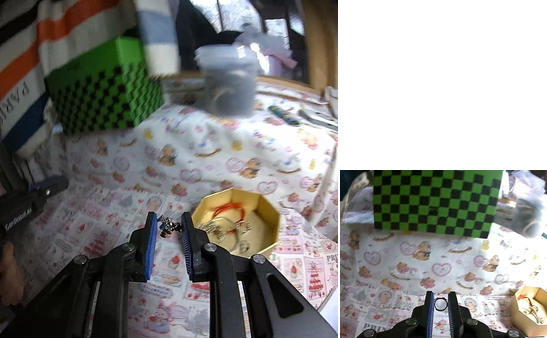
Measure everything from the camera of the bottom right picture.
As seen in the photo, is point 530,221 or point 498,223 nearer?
point 530,221

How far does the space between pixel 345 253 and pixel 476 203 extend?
25.5 centimetres

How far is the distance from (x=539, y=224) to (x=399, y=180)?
274 millimetres

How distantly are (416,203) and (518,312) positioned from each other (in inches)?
10.06

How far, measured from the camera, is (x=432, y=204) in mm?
173

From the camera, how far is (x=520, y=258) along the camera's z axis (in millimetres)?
253

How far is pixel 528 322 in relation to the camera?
0.194 metres

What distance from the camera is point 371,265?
241mm

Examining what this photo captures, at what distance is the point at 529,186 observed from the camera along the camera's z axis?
0.359 meters

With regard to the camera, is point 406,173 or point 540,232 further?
point 540,232

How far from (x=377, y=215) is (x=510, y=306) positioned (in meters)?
0.306

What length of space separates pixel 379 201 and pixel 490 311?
0.919 ft

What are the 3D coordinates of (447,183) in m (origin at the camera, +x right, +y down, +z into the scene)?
(0.006, -0.091, 0.159)

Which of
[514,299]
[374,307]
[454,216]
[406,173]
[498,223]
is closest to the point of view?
[406,173]

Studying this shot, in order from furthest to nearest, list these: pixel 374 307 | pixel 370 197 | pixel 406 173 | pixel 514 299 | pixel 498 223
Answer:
pixel 498 223 > pixel 370 197 > pixel 514 299 > pixel 374 307 > pixel 406 173

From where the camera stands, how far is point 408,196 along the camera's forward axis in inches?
6.51

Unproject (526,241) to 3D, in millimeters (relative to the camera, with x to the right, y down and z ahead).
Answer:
(166, -26, 237)

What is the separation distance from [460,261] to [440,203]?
0.116m

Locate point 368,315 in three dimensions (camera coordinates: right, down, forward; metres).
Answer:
(-0.132, 0.107, 0.198)

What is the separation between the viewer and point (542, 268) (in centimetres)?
27.0

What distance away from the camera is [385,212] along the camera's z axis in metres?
0.174

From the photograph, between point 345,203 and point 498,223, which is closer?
point 345,203

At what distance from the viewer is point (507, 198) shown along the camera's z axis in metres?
0.351
